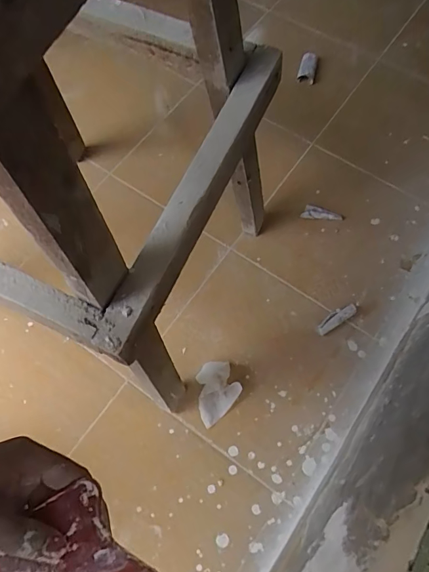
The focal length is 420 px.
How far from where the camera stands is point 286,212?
106.5cm

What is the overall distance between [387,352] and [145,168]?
79.9 cm

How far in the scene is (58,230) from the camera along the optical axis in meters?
0.36

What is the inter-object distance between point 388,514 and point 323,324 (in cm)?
49.5

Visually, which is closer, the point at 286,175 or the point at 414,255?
the point at 414,255

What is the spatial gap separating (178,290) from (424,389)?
0.55 meters

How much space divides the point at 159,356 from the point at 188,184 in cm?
30.0

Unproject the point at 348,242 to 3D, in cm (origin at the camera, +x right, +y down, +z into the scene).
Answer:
(33.5, -10.9, 104.0)

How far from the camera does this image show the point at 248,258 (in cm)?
101.3

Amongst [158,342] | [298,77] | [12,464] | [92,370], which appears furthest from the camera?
[298,77]

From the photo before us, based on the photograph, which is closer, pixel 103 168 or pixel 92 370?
pixel 92 370

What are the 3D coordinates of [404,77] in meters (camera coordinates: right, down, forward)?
(0.555, -0.609, 1.216)

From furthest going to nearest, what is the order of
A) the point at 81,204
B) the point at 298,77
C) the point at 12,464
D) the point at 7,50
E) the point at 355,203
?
the point at 298,77 > the point at 355,203 > the point at 81,204 > the point at 12,464 > the point at 7,50

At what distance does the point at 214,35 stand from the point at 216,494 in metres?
0.79

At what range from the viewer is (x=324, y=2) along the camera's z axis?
131.6 centimetres

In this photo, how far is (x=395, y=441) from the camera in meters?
0.62

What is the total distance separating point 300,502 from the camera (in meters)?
0.82

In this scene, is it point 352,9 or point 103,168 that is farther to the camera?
point 352,9

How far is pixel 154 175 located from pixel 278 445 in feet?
2.59

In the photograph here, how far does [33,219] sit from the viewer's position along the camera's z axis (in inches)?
13.80

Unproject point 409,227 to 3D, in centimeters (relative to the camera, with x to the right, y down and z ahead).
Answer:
(49.0, -14.6, 104.3)

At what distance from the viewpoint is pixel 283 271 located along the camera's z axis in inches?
39.56

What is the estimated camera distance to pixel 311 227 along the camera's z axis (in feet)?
3.44
